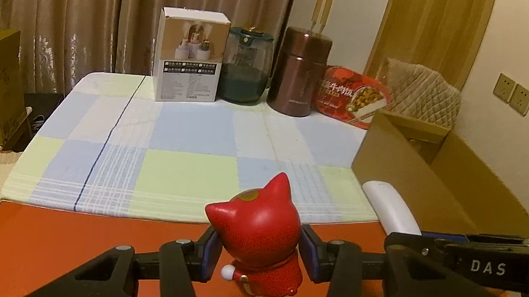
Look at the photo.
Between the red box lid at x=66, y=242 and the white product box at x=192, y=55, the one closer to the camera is the red box lid.
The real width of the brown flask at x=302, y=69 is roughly 10.7cm.
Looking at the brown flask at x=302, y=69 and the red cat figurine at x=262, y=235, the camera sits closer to the red cat figurine.
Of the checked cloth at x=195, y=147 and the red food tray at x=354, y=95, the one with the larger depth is the red food tray.
